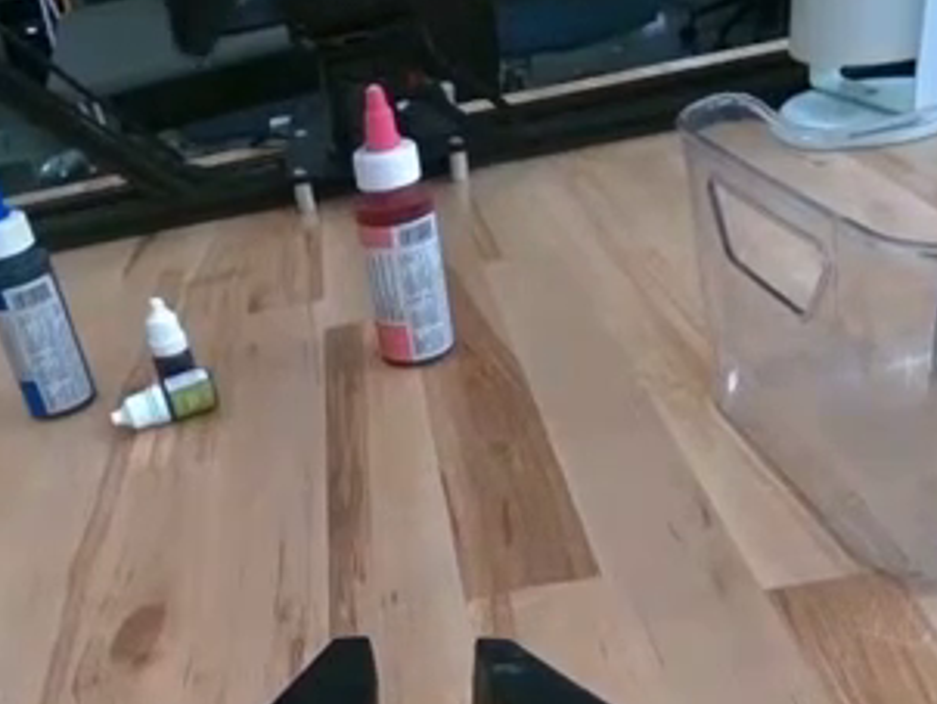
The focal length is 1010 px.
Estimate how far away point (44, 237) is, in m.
0.732
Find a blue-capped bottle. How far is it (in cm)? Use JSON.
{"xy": [13, 265], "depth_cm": 45.4}
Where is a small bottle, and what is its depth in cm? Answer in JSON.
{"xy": [392, 209], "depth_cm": 42.8}
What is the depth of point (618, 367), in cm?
42.6
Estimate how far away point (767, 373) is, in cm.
34.9
